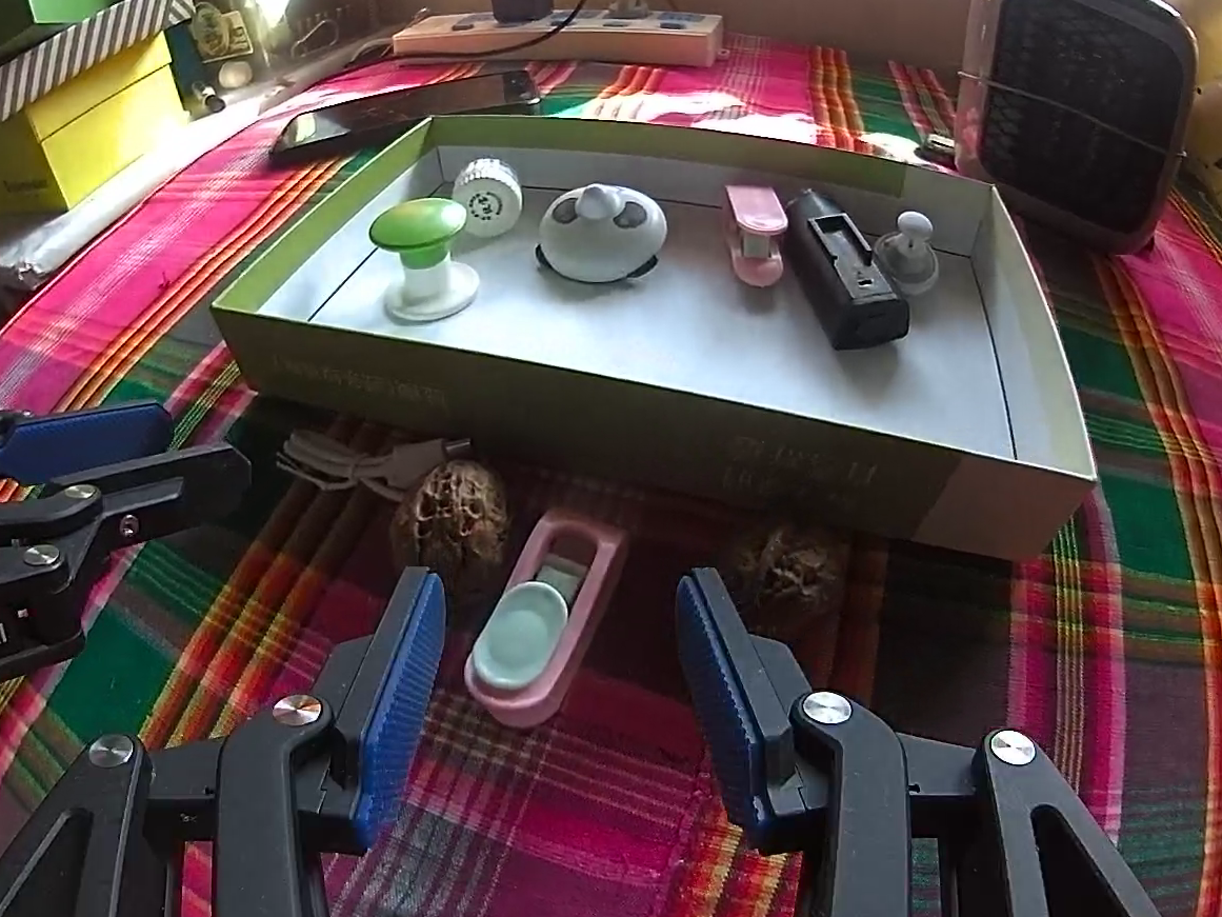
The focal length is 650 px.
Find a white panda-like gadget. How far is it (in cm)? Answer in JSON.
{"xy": [602, 233], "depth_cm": 21.8}
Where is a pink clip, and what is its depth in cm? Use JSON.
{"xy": [755, 233], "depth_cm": 20.1}
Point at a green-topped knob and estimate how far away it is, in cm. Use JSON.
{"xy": [420, 243], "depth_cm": 19.6}
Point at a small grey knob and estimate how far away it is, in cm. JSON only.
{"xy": [915, 248], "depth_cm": 19.2}
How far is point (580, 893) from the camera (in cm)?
10.1
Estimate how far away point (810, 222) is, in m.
0.201
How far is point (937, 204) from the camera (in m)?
0.210
